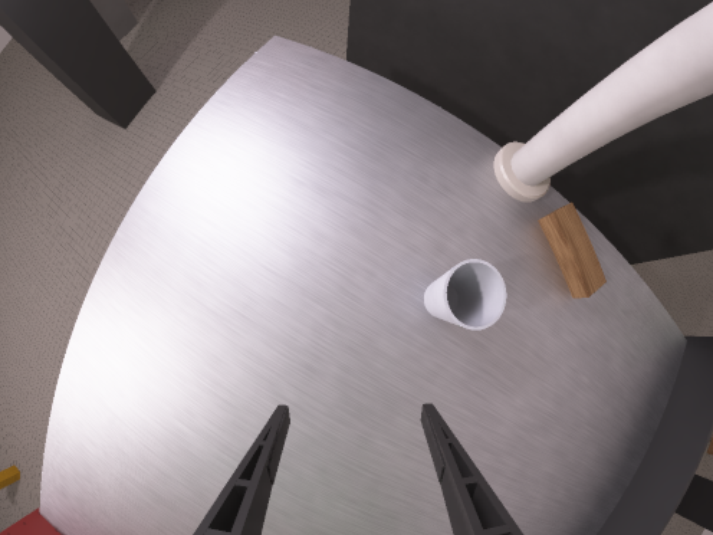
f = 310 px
Fingers up or down in cam image for the block	up
the cup position wrt fingertips	right: 5.1 inches; up: 0.1 inches; forward: 8.3 inches
wrist-cam vertical offset from the tool axis to the spot at x=398, y=98	up: 10.4 inches
the spot at x=431, y=350 separation from fingertips	9.7 inches
end effector to the block axial	9.1 inches
fingertip plane to the spot at x=398, y=98	12.7 inches
lateral correction for the block	right: 11.8 inches
